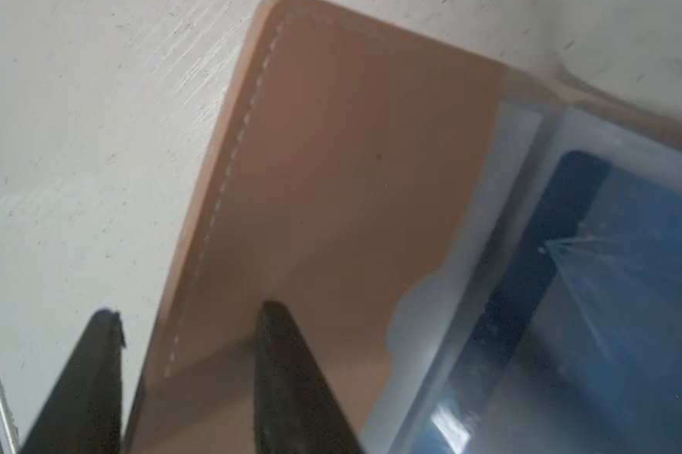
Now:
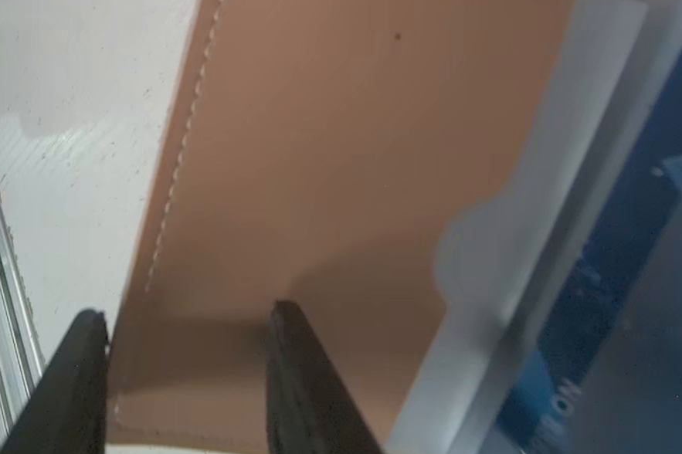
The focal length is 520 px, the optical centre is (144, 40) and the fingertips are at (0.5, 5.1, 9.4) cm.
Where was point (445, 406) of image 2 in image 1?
[383, 432]
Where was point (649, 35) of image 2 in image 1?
[540, 140]
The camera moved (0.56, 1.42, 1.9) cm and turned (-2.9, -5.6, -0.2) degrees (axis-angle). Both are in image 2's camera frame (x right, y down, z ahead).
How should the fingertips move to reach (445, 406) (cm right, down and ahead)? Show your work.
Match in image 1: (383, 432)
Lens distortion: small
Without the rotation = (383, 432) rotated by (2.9, 5.6, 0.2) degrees = (436, 411)
Parallax in x = 436 - 445 = -9 px, too small to triangulate
Estimated depth ~ 10.2 cm
Right of the camera ~ 5.9 cm
Down from the camera ~ 6.7 cm
Offset = (right, down, depth) - fingertips = (5.9, 6.7, 10.2) - (0.5, 5.1, 9.4) = (5.4, 1.6, 0.8) cm
Would closing now pinch that exact spot? no
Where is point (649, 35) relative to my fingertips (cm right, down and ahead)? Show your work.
Match in image 1: (540, 140)
Lens distortion: small, but non-square pixels can throw off triangulation
Estimated depth ~ 8.6 cm
Right of the camera = (x - centre x) * depth / focal length = (649 - 144) * 8.6 / 520 = 8.4 cm
Down from the camera = (y - centre y) * depth / focal length = (35 - 40) * 8.6 / 520 = -0.1 cm
Offset = (right, down, depth) - fingertips = (8.4, -0.1, 8.6) - (0.5, 5.1, 9.4) = (7.9, -5.2, -0.8) cm
Would closing now pinch that exact spot? no
